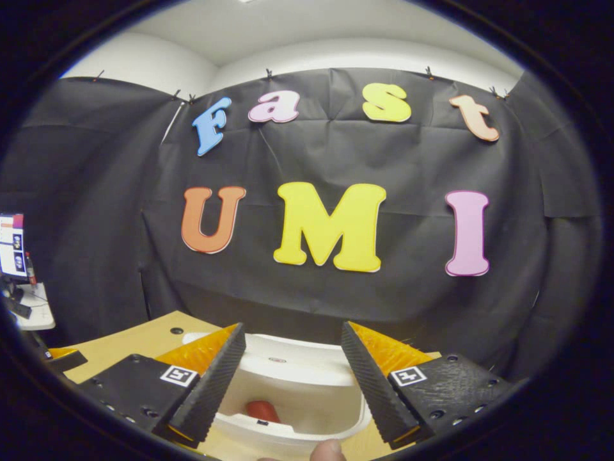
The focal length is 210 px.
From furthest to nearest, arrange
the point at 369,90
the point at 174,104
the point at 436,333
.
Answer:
1. the point at 174,104
2. the point at 369,90
3. the point at 436,333

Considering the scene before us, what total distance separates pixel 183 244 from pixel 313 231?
58.5 centimetres

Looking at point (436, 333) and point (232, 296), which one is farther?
point (232, 296)

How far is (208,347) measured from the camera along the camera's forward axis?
94mm

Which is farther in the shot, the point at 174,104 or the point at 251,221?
the point at 174,104

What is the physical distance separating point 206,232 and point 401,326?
2.739 ft

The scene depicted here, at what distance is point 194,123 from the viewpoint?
2.781ft

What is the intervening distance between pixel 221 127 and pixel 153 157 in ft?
1.495

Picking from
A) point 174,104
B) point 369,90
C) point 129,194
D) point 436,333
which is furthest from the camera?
point 174,104

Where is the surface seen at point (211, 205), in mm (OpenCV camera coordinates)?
(-392, -118, 770)

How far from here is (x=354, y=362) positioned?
0.102 m

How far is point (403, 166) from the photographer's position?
586 mm

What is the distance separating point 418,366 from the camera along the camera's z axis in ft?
0.207

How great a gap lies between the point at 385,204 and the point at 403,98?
0.526 m

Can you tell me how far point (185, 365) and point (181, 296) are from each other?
940 mm

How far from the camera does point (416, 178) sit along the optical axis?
570 millimetres

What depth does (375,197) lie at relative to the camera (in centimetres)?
60.4

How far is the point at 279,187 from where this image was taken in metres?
0.696

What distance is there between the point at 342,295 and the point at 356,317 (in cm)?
10.1

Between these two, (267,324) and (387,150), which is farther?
(267,324)

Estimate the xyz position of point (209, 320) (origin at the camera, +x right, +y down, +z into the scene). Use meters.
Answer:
(-0.434, 0.457, 0.755)

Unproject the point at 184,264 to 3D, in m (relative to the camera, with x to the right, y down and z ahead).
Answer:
(-0.545, 0.171, 0.780)

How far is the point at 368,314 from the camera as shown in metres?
0.584
